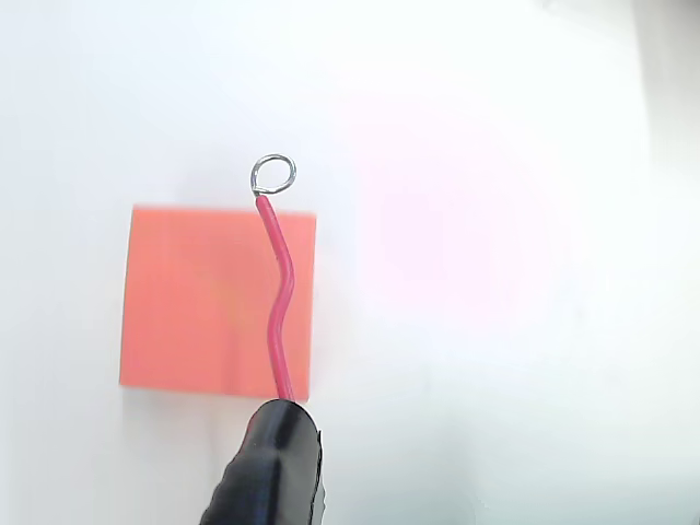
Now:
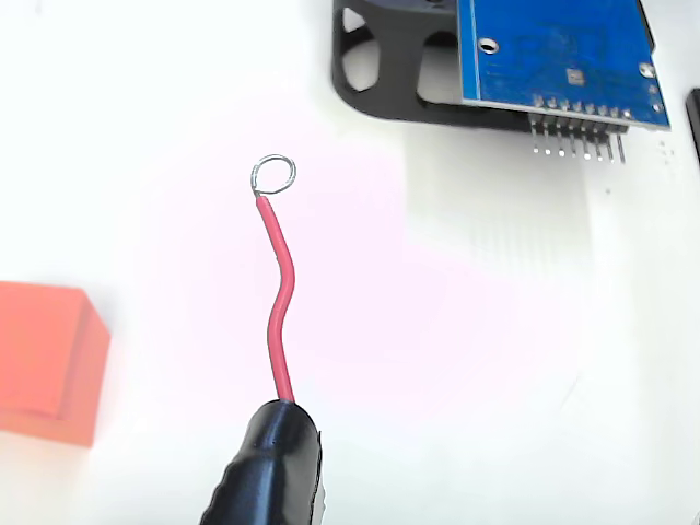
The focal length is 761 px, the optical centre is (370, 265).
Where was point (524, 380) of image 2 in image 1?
out of view
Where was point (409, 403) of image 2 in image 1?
[668, 331]
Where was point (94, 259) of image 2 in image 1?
[275, 147]
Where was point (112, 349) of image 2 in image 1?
[319, 274]
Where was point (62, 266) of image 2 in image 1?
[228, 158]
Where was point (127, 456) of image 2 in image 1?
[356, 418]
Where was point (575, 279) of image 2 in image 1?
out of view
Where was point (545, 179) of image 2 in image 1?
out of view
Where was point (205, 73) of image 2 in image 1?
out of view
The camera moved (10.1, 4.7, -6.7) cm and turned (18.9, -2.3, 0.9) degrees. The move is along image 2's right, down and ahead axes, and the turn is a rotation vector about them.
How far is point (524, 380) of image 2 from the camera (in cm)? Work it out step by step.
Match in image 1: out of view, so can't triangulate
Depth: about 29.5 cm
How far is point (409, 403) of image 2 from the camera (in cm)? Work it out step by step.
Match in image 1: (668, 331)
Lens distortion: too large to triangulate
Depth: about 28.9 cm
